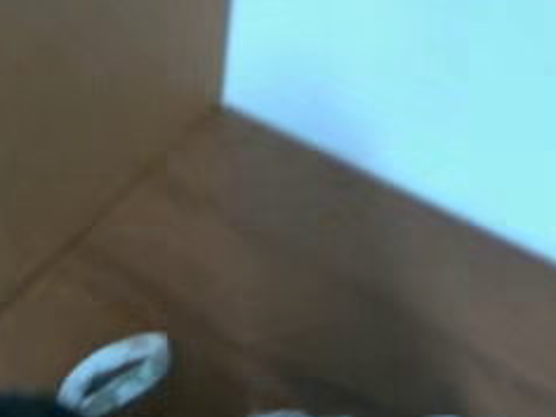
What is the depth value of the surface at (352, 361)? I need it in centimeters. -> 37
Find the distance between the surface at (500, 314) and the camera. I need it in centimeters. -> 40
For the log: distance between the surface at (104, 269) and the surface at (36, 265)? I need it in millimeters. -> 35
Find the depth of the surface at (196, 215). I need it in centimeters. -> 42
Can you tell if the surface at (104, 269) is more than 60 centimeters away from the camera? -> No.
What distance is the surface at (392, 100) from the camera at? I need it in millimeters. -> 413
